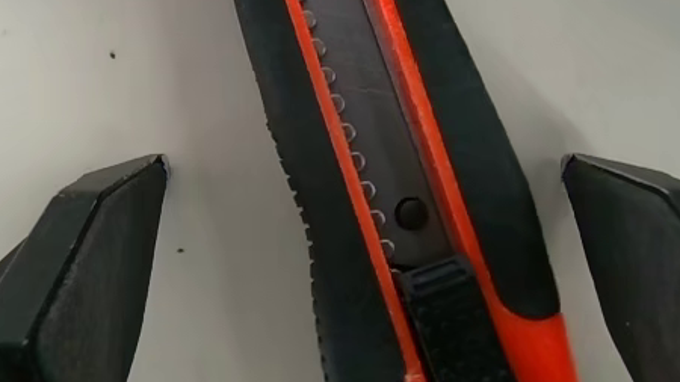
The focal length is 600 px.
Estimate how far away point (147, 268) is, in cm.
9.1
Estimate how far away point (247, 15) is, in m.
0.09
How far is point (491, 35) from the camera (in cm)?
10.4
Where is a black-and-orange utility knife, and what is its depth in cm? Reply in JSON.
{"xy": [451, 376], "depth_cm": 7.9}
